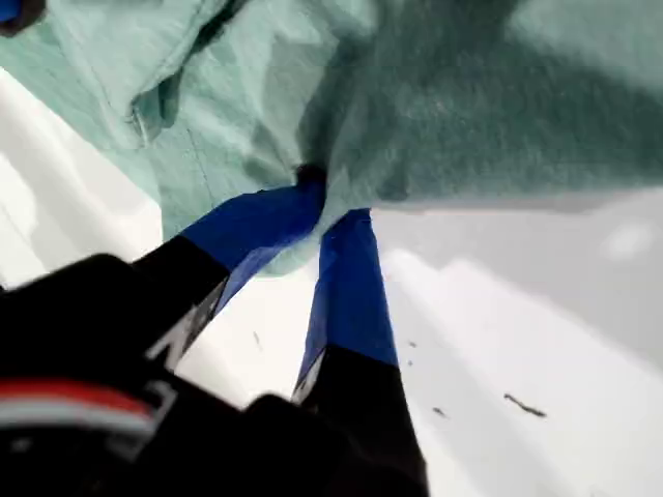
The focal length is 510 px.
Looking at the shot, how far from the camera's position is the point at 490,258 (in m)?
0.16

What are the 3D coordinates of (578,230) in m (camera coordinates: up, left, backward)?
(0.005, -0.066, -0.134)

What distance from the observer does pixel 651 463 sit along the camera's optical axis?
15.7cm

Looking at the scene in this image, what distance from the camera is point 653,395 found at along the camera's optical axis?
14.5 centimetres

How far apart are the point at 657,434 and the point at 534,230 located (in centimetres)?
7.2

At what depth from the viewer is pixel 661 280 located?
12.6 centimetres

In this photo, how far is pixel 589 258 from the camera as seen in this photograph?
0.446ft

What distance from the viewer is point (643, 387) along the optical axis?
14.5 cm

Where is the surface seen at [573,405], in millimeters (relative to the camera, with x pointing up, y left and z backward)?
(-50, -79, -164)

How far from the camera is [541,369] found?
165mm

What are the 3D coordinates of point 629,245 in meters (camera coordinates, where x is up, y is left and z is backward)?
(0.001, -0.075, -0.128)

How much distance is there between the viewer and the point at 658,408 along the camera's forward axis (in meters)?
0.15

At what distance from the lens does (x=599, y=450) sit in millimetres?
167
